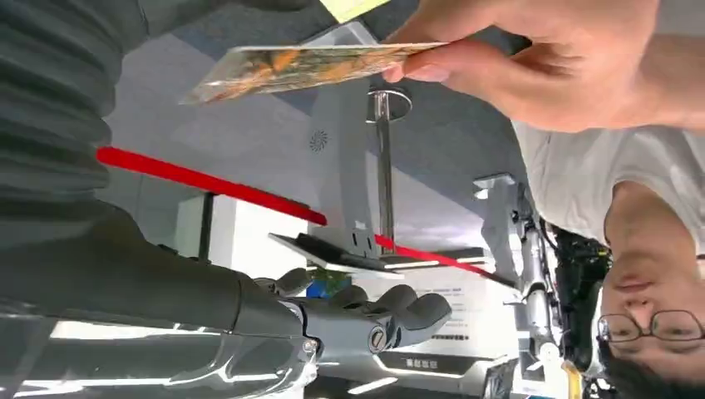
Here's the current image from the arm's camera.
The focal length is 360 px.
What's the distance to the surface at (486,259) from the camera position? Roughly 754.4 centimetres.
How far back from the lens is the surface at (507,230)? Roughly 330.9 centimetres.
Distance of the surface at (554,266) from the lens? Roughly 172.5 centimetres.
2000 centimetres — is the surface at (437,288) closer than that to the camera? Yes.
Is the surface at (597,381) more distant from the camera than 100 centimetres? Yes.
